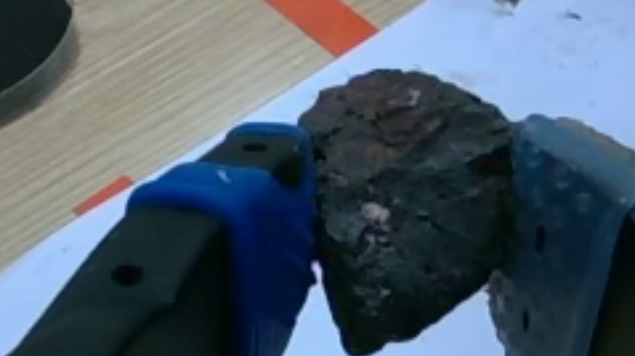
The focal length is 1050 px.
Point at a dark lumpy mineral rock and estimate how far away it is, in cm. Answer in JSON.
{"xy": [415, 152], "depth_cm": 14.4}
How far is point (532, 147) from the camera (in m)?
0.138
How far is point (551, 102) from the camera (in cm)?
33.5
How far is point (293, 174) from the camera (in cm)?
13.4
